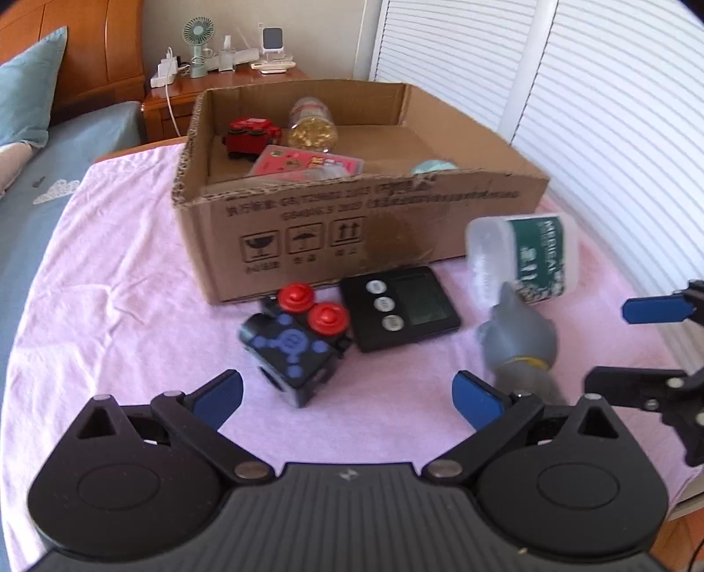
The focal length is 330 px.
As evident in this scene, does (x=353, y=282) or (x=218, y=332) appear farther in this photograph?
(x=353, y=282)

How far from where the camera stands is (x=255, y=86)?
299 mm

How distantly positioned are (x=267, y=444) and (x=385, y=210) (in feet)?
0.453

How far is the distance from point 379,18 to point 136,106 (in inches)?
36.35

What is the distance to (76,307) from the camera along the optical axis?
17.5 centimetres

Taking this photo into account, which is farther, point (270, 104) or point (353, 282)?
point (270, 104)

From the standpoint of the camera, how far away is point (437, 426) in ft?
0.526

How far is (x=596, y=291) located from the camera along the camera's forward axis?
0.249m

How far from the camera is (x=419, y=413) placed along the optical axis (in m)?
0.164

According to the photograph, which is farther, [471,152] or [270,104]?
[270,104]

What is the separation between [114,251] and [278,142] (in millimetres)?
184

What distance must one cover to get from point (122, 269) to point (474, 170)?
25.0cm

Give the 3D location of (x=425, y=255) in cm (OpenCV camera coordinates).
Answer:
(5.3, -2.8, 22.2)

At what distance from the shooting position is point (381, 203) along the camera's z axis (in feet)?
0.570

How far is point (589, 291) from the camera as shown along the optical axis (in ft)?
0.814

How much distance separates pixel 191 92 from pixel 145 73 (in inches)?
10.47

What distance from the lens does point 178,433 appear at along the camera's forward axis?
7.0 centimetres

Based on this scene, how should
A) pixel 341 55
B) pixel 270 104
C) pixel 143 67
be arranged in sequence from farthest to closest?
pixel 341 55, pixel 143 67, pixel 270 104

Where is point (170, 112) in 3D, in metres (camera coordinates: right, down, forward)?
(-0.455, -0.470, 0.658)

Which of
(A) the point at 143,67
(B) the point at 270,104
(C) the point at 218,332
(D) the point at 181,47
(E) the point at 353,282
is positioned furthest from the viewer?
(D) the point at 181,47

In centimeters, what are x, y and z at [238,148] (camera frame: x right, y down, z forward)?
(-10.3, -13.8, 27.5)

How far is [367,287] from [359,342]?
0.129 feet

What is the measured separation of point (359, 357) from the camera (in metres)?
0.183
